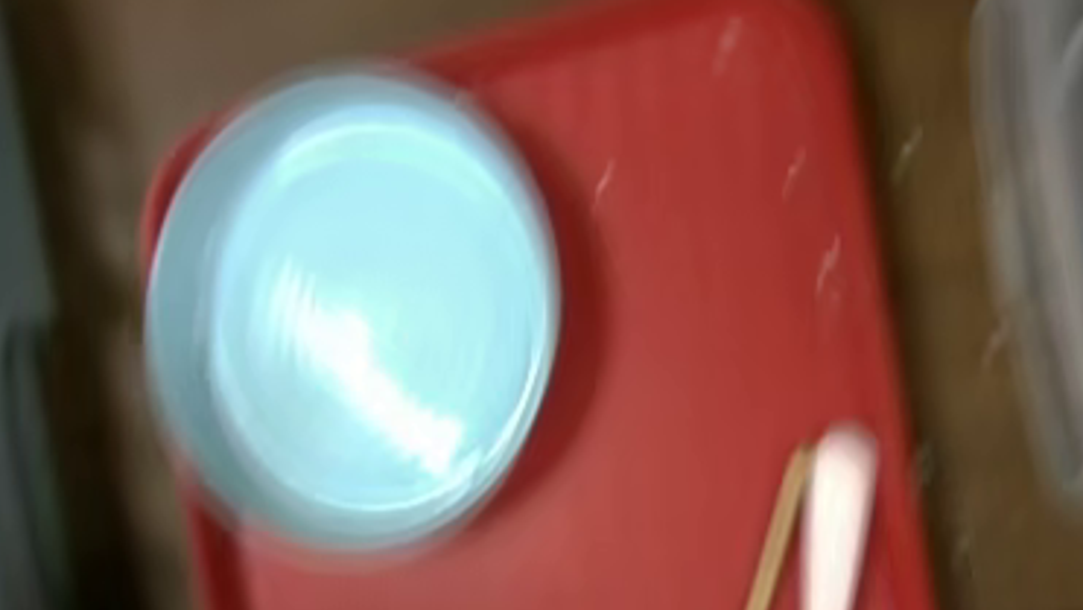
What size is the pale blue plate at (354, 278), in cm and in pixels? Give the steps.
Real size ≈ 18.6 cm
Opposite edges: (353, 74), (353, 547)
Apparent size = 547 − 74 = 473 px
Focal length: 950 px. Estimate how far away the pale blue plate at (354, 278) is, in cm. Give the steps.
Distance from the camera = focal length × real size ÷ apparent size = 950 × 18.6 ÷ 473 = 37.4 cm
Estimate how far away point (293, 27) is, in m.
0.40
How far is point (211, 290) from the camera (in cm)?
40.5
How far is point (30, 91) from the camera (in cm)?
43.6
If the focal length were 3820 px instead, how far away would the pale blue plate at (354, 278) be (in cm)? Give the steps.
Distance from the camera = focal length × real size ÷ apparent size = 3820 × 18.6 ÷ 473 = 150.2 cm
